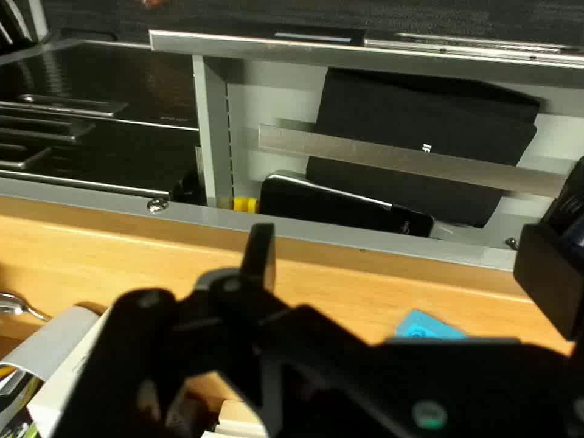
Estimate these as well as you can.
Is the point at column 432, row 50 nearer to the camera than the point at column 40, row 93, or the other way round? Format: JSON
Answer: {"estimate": "point at column 432, row 50"}
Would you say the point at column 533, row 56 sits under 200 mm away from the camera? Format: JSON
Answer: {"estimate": false}
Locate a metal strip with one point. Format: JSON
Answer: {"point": [381, 155]}
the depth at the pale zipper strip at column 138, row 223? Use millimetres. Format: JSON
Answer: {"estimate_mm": null}
